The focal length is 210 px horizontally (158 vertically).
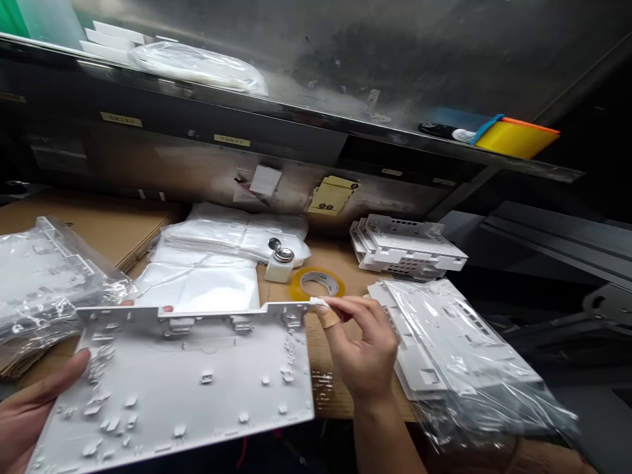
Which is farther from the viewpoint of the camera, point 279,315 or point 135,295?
point 135,295

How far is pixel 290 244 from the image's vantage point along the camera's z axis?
0.509 meters

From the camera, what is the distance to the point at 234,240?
44.9 cm

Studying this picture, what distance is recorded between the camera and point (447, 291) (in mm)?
491

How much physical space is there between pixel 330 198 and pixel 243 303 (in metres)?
0.404

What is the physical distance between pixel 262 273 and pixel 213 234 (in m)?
0.161

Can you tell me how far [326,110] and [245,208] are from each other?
35.9cm

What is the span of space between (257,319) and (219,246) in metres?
0.265

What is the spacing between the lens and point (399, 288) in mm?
455

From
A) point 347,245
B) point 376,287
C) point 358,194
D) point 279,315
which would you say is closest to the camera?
point 279,315

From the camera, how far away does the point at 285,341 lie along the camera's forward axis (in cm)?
24.6

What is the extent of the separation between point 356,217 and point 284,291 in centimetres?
39.0

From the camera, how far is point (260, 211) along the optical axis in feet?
2.034

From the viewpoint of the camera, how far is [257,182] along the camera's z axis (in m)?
0.495

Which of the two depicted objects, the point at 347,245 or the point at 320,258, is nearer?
the point at 320,258

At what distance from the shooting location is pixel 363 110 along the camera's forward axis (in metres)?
0.422

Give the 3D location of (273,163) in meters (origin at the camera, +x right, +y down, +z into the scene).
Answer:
(-0.104, -0.237, 0.495)

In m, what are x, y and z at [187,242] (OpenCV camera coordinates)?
(-0.283, 0.016, 0.421)

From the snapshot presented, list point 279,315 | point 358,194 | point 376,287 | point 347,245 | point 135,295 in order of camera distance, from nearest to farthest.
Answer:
point 279,315
point 135,295
point 376,287
point 358,194
point 347,245

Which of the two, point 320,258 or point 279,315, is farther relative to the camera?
point 320,258

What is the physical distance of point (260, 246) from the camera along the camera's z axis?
455 mm

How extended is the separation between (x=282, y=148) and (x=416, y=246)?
0.494 metres

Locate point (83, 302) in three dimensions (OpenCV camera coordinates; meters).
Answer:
(-0.316, 0.118, 0.241)
